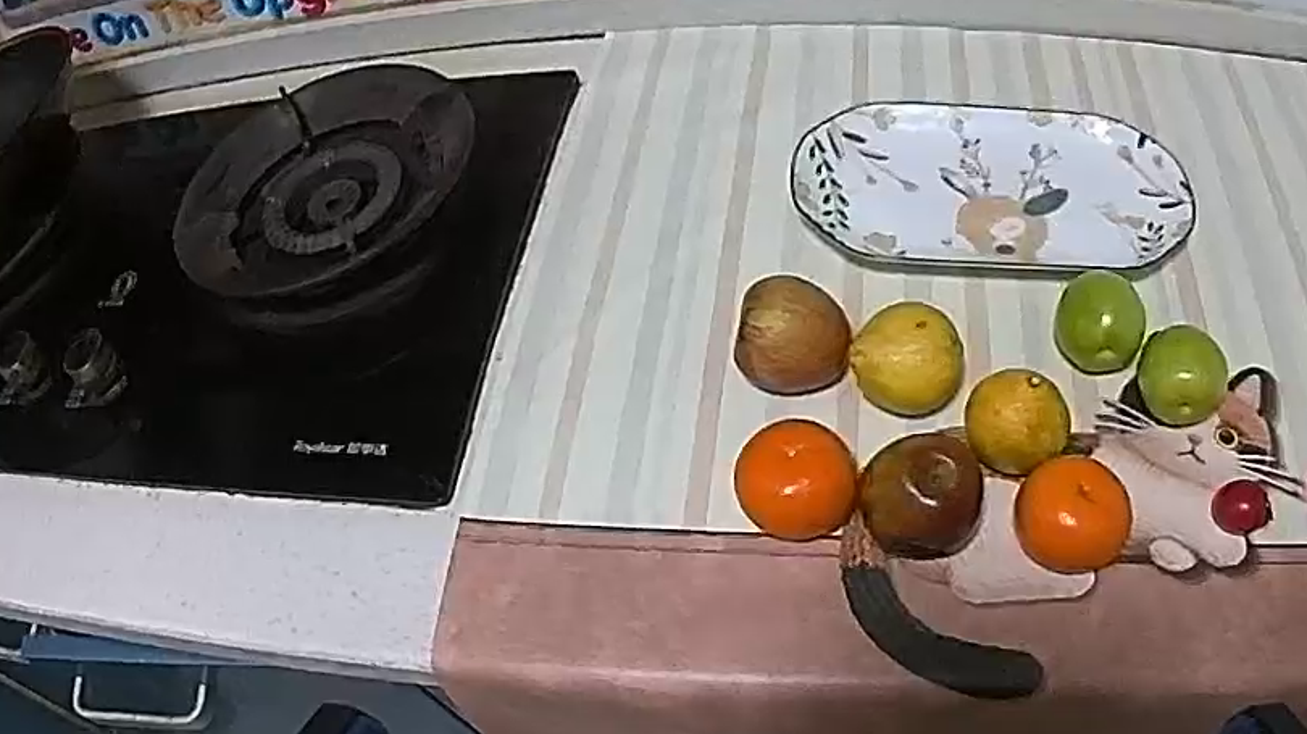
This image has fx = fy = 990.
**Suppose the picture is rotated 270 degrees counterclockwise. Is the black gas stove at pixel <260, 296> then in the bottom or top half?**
top

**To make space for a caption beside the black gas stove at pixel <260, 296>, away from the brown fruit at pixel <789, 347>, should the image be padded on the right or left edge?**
left

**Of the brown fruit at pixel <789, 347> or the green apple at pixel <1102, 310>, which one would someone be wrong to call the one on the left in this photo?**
the green apple

